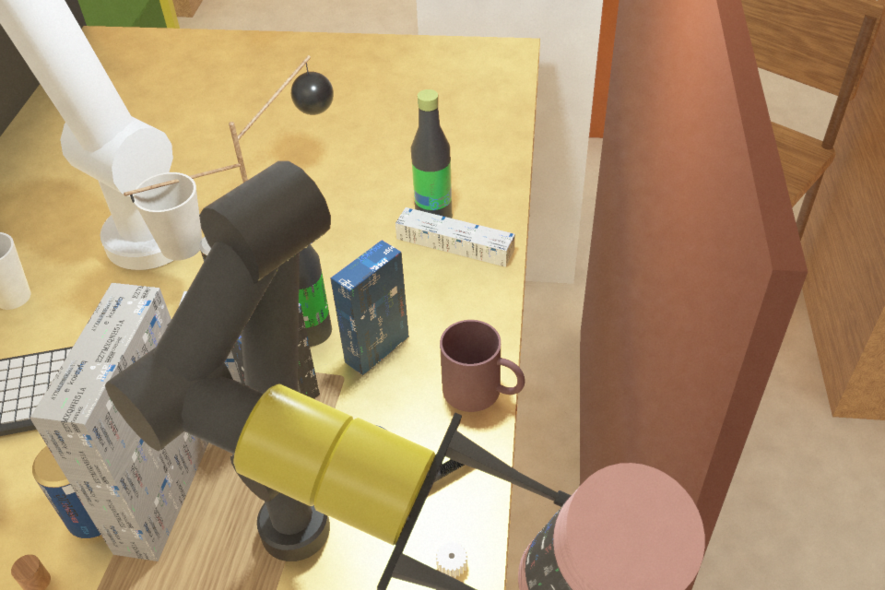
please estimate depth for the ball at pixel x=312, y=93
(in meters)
1.35 m

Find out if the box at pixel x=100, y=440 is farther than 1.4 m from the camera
No

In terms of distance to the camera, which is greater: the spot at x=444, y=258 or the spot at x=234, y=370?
The spot at x=444, y=258

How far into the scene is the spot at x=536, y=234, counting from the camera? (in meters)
2.48 m

